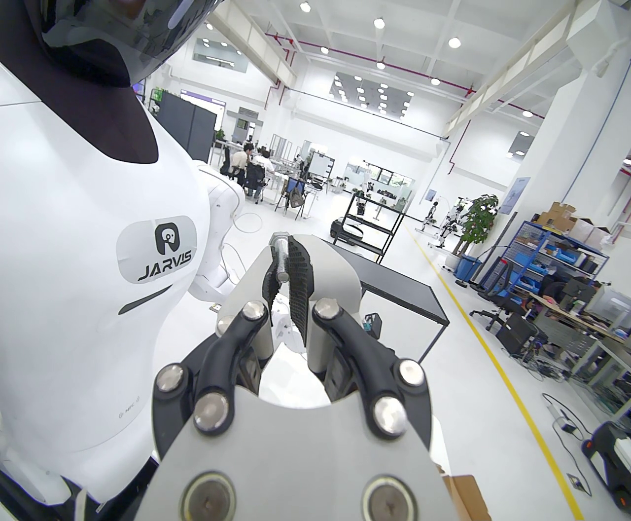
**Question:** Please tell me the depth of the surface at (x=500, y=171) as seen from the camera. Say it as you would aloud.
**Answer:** nineteen feet

